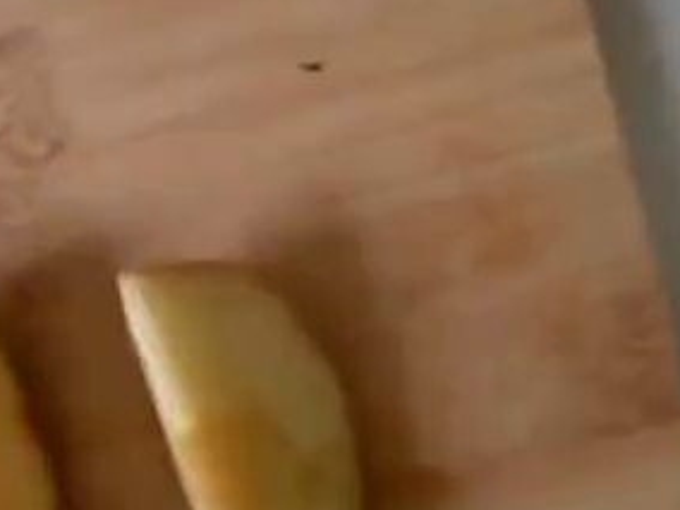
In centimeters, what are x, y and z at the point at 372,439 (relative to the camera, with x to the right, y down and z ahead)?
(0.7, 3.8, 16.9)

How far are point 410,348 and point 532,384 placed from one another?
2.5cm

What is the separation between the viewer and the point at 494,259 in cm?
17.2

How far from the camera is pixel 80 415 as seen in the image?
6.58 inches

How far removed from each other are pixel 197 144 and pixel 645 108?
0.088m

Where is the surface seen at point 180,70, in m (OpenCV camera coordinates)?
(-0.033, -0.037, 0.173)

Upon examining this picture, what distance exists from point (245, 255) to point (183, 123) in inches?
1.18

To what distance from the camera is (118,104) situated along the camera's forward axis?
172 mm

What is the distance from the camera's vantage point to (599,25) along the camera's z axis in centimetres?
17.9

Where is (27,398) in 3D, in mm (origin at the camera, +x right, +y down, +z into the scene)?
(-66, 30, 166)

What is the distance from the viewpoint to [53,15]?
0.569 ft

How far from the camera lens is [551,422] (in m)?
0.169

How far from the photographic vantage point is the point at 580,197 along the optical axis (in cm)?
17.4

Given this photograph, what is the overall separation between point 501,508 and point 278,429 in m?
0.051

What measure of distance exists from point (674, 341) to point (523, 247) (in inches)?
1.38

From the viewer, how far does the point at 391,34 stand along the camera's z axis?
176mm

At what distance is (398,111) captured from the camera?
0.174 meters

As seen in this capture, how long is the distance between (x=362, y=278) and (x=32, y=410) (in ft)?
0.243
